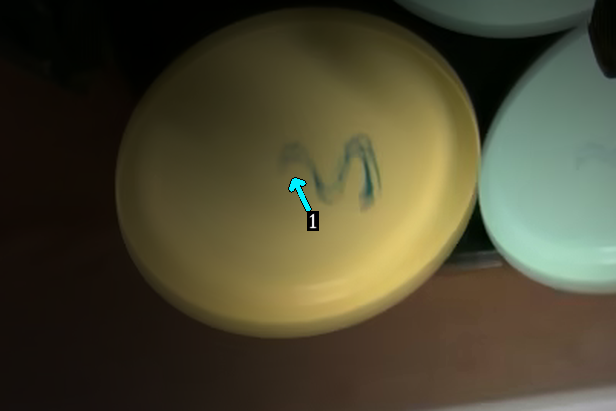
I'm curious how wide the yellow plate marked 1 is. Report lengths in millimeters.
That'd be about 176 millimetres.
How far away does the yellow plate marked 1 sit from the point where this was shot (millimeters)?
265 millimetres, roughly.
